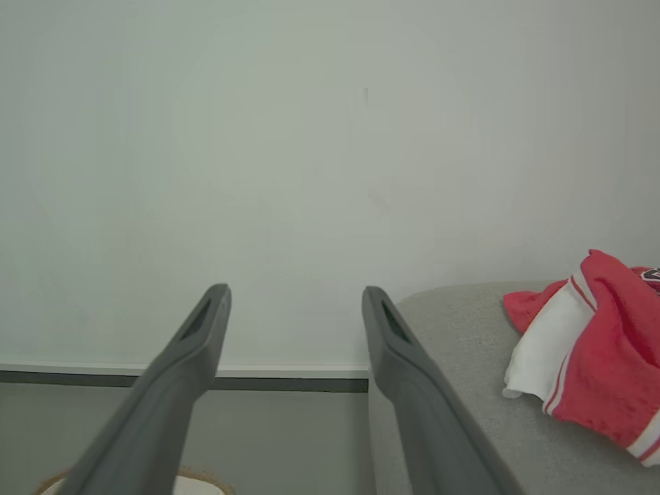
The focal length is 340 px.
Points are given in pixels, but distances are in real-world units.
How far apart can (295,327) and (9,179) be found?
24.10 inches

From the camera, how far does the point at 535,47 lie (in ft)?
1.636

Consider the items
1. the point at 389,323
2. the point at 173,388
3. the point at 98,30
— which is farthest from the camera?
the point at 98,30

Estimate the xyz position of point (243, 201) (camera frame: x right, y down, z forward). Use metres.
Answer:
(-0.155, -0.082, 0.581)

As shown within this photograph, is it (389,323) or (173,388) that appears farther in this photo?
(389,323)

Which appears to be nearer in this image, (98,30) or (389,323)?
(389,323)

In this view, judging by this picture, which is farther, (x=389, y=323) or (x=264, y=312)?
(x=264, y=312)

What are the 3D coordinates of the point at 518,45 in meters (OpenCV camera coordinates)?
(0.258, -0.280, 0.498)

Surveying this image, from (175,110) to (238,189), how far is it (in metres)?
0.154

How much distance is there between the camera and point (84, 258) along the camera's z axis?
2.043 ft

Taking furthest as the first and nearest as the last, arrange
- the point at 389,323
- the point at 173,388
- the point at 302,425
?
the point at 302,425
the point at 389,323
the point at 173,388

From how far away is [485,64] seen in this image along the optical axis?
1.666ft

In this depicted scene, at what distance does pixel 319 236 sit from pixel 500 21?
0.401 meters

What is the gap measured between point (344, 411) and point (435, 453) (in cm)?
71.2

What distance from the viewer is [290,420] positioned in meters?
0.677

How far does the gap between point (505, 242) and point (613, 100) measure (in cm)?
24.8

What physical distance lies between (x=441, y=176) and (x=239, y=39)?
36.8 cm

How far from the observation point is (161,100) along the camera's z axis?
521mm

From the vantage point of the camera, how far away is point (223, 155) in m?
0.553

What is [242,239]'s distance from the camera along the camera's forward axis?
0.608 meters

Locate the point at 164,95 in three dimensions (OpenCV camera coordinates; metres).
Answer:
(-0.263, -0.240, 0.519)

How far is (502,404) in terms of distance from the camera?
0.287 m

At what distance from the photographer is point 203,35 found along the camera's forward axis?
19.28 inches
